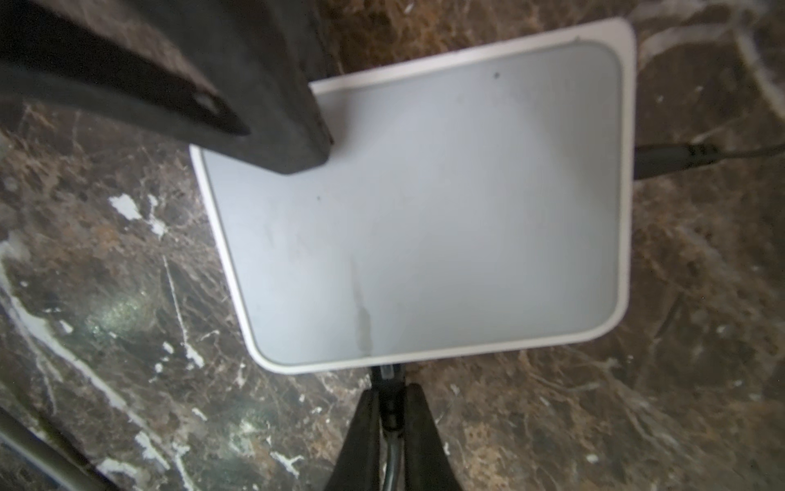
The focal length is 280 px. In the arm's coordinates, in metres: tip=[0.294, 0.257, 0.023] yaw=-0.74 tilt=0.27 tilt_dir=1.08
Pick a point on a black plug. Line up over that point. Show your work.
Black plug: pixel (389, 397)
Going straight down, the gripper lands at: (389, 400)
Error right in the picture ≈ 0.001 m
Error up in the picture ≈ 0.003 m
Picture right, in the arm's axes = (cos(yaw), sin(yaw)) = (cos(-0.74), sin(-0.74)) = (0.738, -0.674)
Picture up, in the arm's axes = (-sin(yaw), cos(yaw)) = (0.674, 0.738)
Move = error right × picture right + error up × picture up = 0.001 × (0.738, -0.674) + 0.003 × (0.674, 0.738) = (0.003, 0.002) m
New position = tip + move = (0.294, 0.257) + (0.003, 0.002) = (0.297, 0.259) m
Length of the move = √(0.003² + 0.002²) = 0.004 m
Lined up before the move (within 0.02 m)? 0.004 < 0.02, so yes
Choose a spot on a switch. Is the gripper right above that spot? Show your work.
Switch: pixel (424, 203)
Going straight down, the gripper lands at: (389, 400)
Error right in the picture ≈ 0.010 m
Error up in the picture ≈ 0.063 m
Picture right, in the arm's axes = (cos(yaw), sin(yaw)) = (cos(-0.74), sin(-0.74)) = (0.738, -0.674)
Picture up, in the arm's axes = (-sin(yaw), cos(yaw)) = (0.674, 0.738)
Move = error right × picture right + error up × picture up = 0.010 × (0.738, -0.674) + 0.063 × (0.674, 0.738) = (0.050, 0.040) m
New position = tip + move = (0.294, 0.257) + (0.050, 0.040) = (0.344, 0.297) m
Length of the move = √(0.050² + 0.040²) = 0.064 m
Lined up (within 0.02 m)? 0.064 ≥ 0.02, so no
